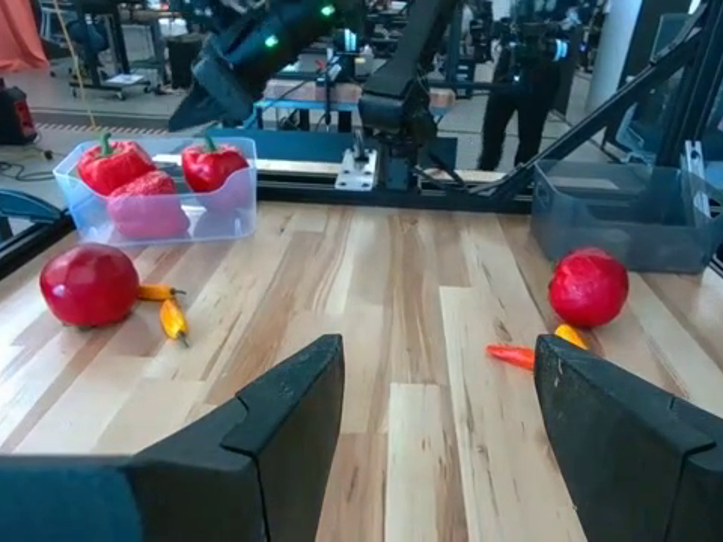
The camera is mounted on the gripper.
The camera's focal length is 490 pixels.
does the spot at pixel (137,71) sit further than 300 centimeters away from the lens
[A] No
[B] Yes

[B]

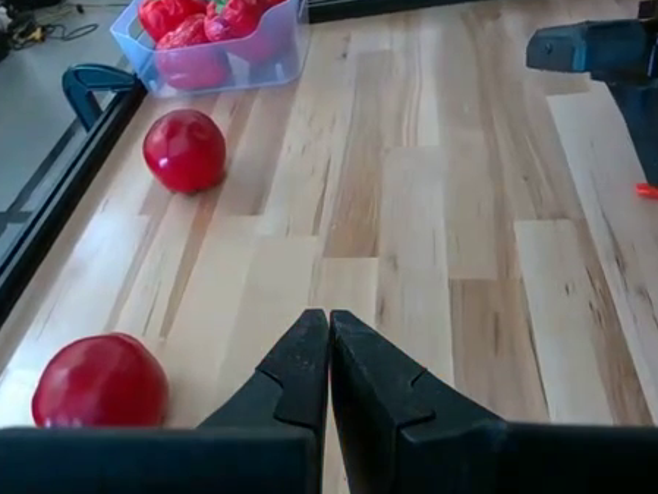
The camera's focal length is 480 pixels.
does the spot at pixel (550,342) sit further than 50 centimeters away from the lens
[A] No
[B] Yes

[A]

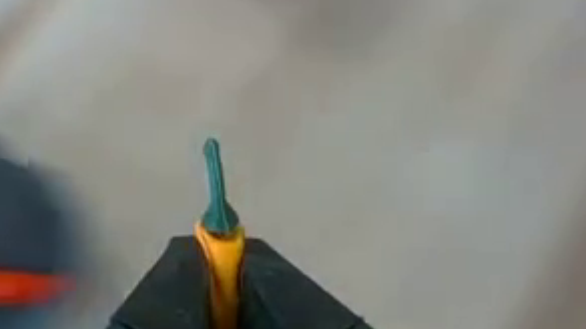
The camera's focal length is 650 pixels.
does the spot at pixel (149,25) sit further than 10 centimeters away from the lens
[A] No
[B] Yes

[B]

